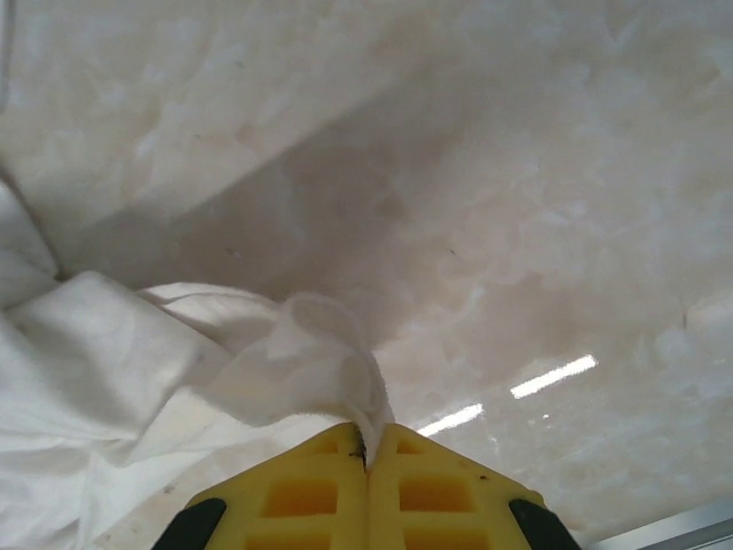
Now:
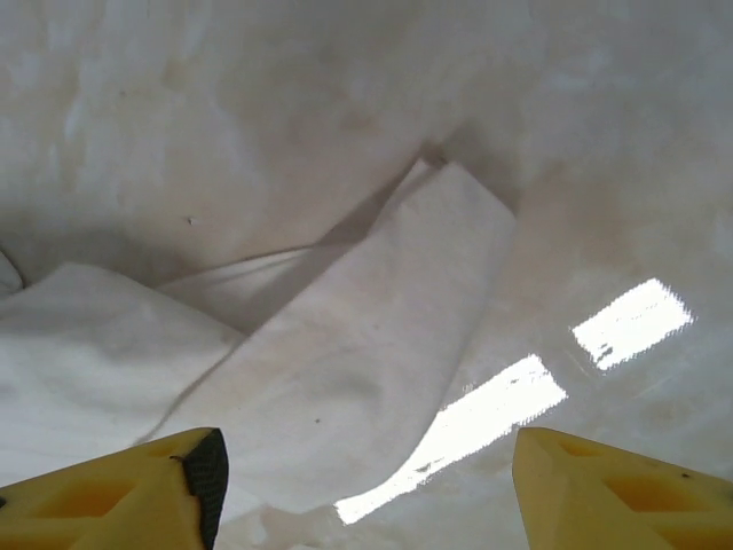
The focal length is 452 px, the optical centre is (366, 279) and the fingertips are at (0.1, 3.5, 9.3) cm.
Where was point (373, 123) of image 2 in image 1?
[407, 212]
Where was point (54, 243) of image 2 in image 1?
[98, 243]
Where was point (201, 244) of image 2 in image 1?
[237, 273]
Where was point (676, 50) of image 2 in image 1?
[632, 216]
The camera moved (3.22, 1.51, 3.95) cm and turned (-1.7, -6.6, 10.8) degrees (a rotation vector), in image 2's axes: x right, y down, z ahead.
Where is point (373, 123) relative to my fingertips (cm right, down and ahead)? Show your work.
In image 1: (407, 212)
Lens distortion: small
Corrected for the turn = (407, 212) rotated by (1.7, 6.6, -10.8) degrees = (445, 186)
Disparity in x = 445 - 373 = 72 px
Pixels from centre = 445 - 366 = 79 px
Depth = (focal length × move right - pixels from centre × move ahead) / disparity = (452 × 3.22 - 79 × 3.95) / 72 = (1455.44 - 312.05) / 72 = 1143.39 / 72 = 15.9 cm
Right of the camera = (x - centre x) × depth / focal length = (373 - 366) × 15.9 / 452 = 0.2 cm
Down from the camera = (y - centre y) × depth / focal length = (123 - 279) × 15.9 / 452 = -5.5 cm
From the fingertips = (right, down, depth) - fingertips = (0.2, -5.5, 15.9) - (0.1, 3.5, 9.3) = (0.1, -9.0, 6.6) cm
Between the fingers? no
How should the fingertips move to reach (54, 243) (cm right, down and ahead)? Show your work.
In image 1: (98, 243)
Lens distortion: small
Corrected for the turn = (98, 243) rotated by (1.7, 6.6, -10.8) degrees = (161, 275)
Disparity in x = 161 - 54 = 107 px
Pixels from centre = 161 - 366 = -205 px
Depth = (focal length × move right - pixels from centre × move ahead) / disparity = (452 × 3.22 - (-205) × 3.95) / 107 = (1455.44 - (-809.75)) / 107 = 2265.19 / 107 = 21.2 cm
Right of the camera ≈ -14.8 cm
Down from the camera ≈ -1.7 cm
From the fingertips = (right, down, depth) - fingertips = (-14.8, -1.7, 21.2) - (0.1, 3.5, 9.3) = (-14.9, -5.2, 11.9) cm
Between the fingers? no
